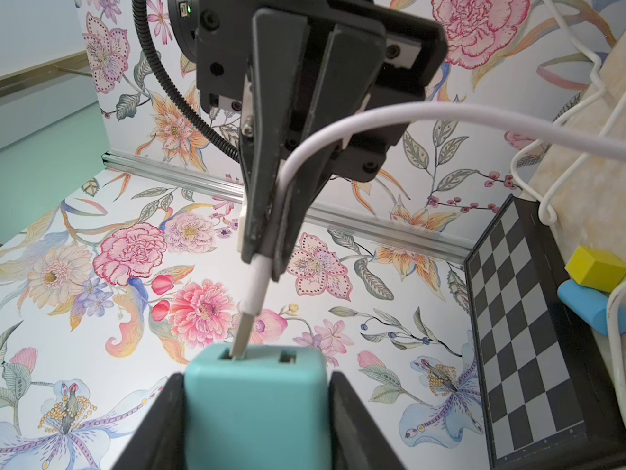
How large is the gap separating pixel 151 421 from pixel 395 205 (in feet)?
2.35

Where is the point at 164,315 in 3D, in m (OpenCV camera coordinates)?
(-0.268, 0.134, 0.545)

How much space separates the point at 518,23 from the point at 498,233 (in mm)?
296

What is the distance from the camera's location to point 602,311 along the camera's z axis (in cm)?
35.7

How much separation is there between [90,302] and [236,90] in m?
0.58

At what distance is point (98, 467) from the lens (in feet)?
1.25

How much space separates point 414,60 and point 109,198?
32.40 inches

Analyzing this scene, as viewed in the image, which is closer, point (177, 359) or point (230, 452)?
point (230, 452)

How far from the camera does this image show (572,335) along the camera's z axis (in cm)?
38.9

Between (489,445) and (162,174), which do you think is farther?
(162,174)

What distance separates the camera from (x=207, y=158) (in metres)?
0.77

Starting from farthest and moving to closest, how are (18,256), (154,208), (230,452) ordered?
(154,208) > (18,256) > (230,452)

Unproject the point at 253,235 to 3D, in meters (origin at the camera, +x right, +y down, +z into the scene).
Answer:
(-0.017, 0.000, 0.089)

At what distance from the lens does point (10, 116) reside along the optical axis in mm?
1175

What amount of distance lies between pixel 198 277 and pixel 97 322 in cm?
19.0

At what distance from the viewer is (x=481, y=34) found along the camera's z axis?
0.53m

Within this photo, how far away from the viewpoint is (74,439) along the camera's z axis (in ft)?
1.29

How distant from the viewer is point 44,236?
61.5cm

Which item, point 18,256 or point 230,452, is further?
point 18,256

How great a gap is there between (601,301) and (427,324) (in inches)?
11.70

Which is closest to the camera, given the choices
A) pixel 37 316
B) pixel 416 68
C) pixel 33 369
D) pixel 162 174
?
pixel 416 68

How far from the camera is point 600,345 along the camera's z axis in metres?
0.38

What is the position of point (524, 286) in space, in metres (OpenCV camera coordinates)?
(0.258, 0.057, 0.457)
